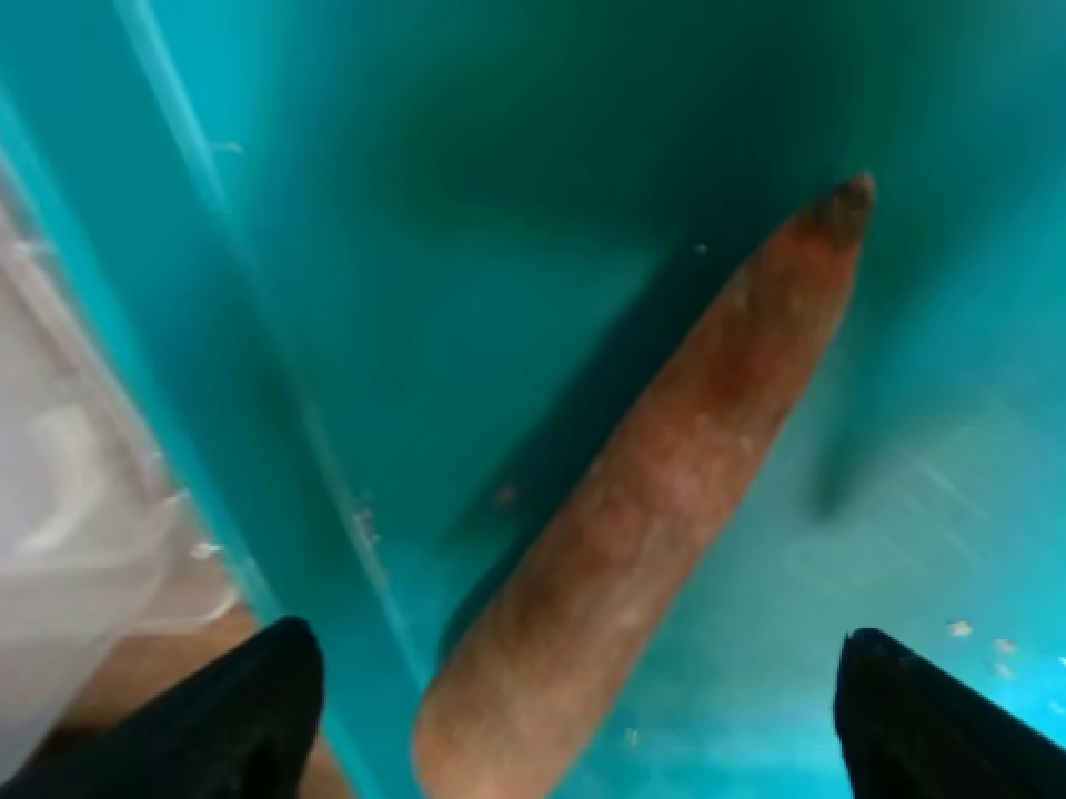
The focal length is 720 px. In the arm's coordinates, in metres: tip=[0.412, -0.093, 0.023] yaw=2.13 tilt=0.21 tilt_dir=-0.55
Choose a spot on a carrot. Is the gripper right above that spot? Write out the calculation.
Carrot: pixel (523, 691)
Spot straight below the gripper: (577, 642)
Gap right in the image ≈ -0.008 m
Gap up in the image ≈ -0.009 m
Image right, in the arm's axes = (cos(yaw), sin(yaw)) = (cos(2.13), sin(2.13)) = (-0.531, 0.848)
Image up, in the arm's axes = (-sin(yaw), cos(yaw)) = (-0.848, -0.531)
Move = gap right · image right + gap up · image up = -0.008 · (-0.531, 0.848) + (-0.009) · (-0.848, -0.531) = (0.012, -0.002) m
Target = tip + move = (0.412, -0.093) + (0.012, -0.002) = (0.424, -0.095) m
Distance to move = √(0.012² + (-0.002)²) = 0.012 m
Lined up (within 0.02 m)? 0.012 < 0.02, so yes
